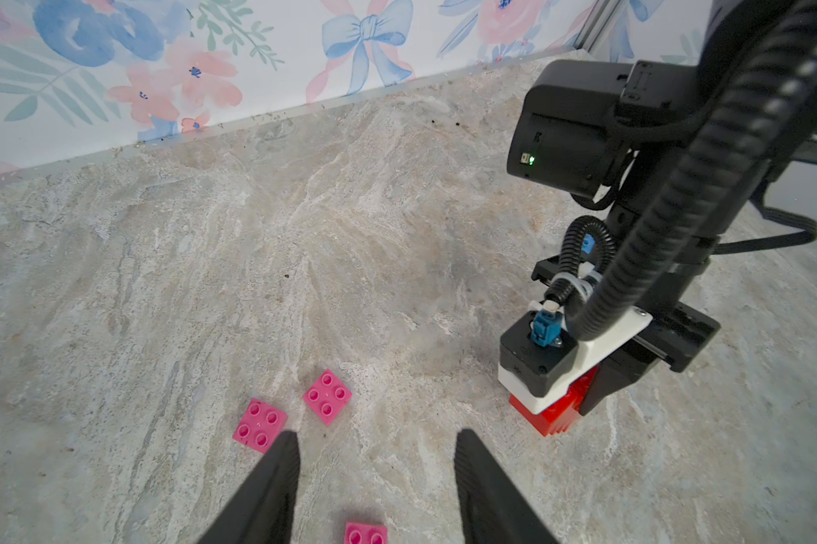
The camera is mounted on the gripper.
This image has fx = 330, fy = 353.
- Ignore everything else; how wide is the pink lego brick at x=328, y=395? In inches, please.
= 1.2
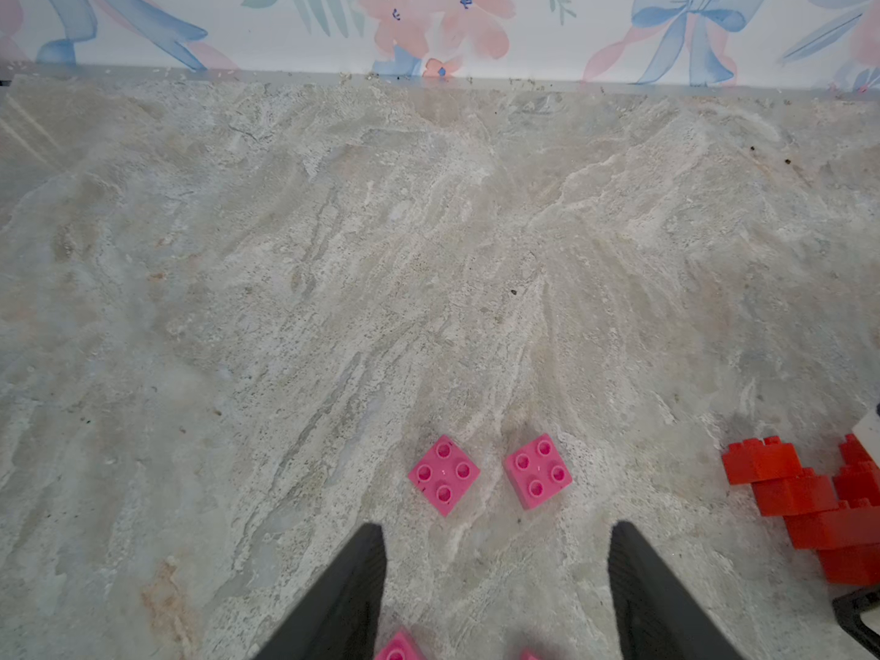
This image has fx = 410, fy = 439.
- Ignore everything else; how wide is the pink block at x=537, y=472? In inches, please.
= 1.4
